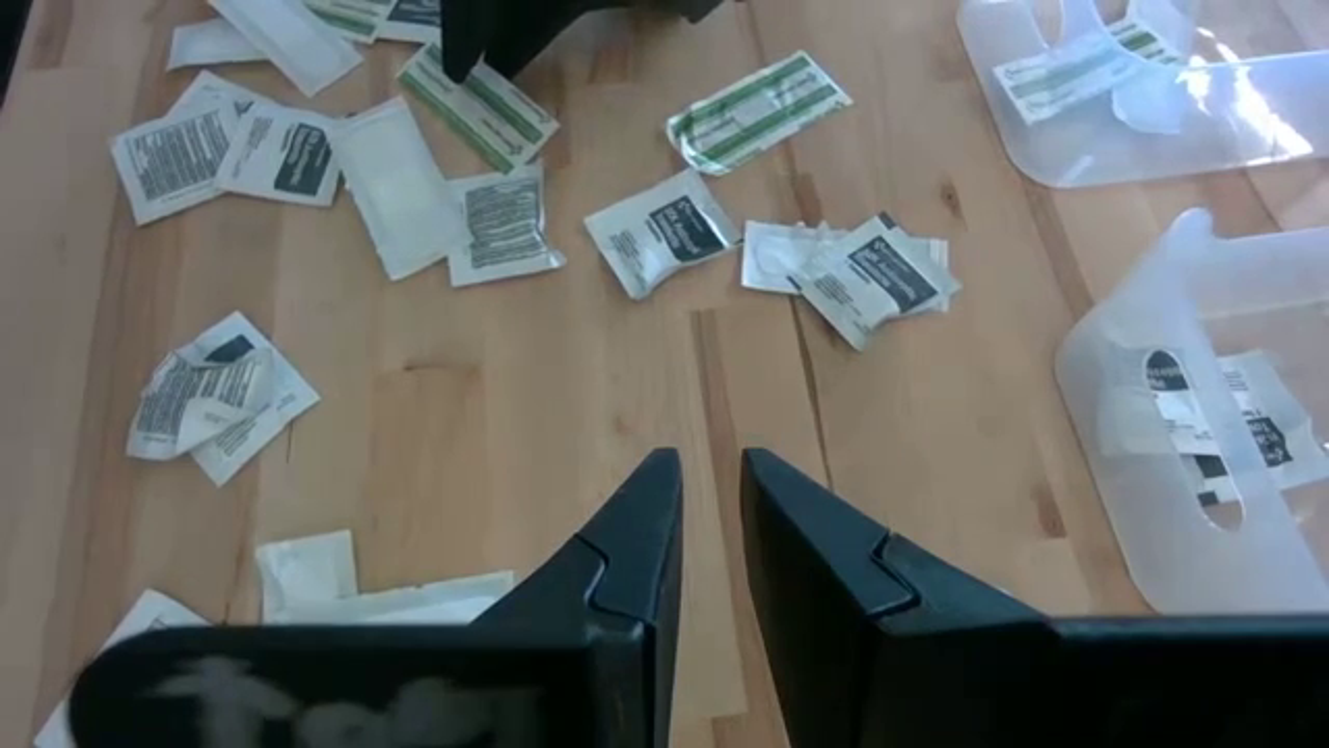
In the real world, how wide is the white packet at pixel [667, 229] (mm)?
55 millimeters
